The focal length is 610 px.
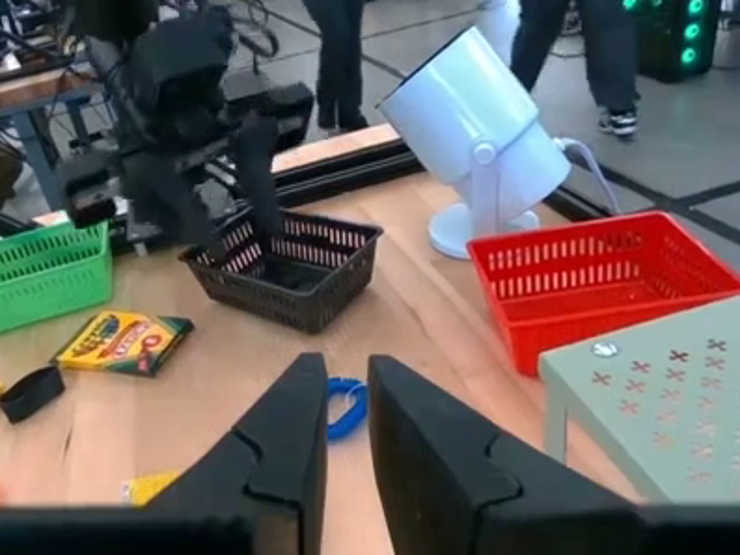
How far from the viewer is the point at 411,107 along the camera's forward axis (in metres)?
0.509

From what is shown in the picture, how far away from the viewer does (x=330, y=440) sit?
15.91 inches

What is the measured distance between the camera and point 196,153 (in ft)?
1.281

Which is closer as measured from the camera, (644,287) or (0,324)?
(644,287)

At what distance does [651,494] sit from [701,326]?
0.083 metres

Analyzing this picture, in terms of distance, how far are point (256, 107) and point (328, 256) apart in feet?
0.642

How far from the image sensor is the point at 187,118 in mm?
378

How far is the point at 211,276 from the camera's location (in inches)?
20.81

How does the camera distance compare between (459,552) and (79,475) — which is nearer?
(459,552)

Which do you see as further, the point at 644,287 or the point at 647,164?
the point at 647,164

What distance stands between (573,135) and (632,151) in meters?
0.300

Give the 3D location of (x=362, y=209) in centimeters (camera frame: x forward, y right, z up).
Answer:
(68.4, -1.0, 7.6)

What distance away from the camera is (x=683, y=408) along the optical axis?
221mm

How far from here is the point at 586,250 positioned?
0.496 m

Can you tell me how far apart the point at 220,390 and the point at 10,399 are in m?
0.170

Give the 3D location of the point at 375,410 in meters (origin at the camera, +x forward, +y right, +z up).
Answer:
(0.101, 0.001, -0.022)

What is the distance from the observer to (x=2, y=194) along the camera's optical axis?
187.5 centimetres
